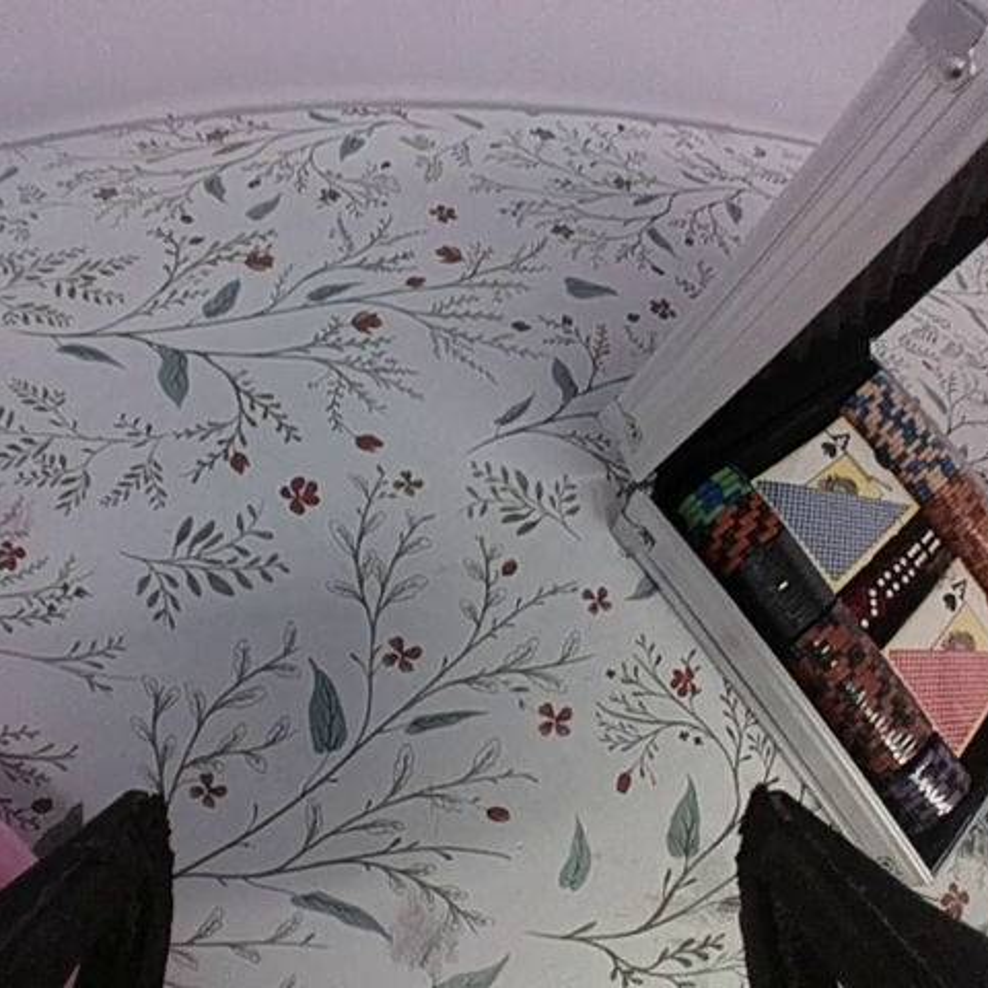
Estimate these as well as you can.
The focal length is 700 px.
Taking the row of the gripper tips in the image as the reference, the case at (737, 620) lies above it.
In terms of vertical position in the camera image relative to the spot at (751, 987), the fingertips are further up.
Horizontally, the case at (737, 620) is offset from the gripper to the right.
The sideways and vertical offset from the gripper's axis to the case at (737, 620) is 4.2 inches right and 2.6 inches down.
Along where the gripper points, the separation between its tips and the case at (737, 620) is 5.5 inches.
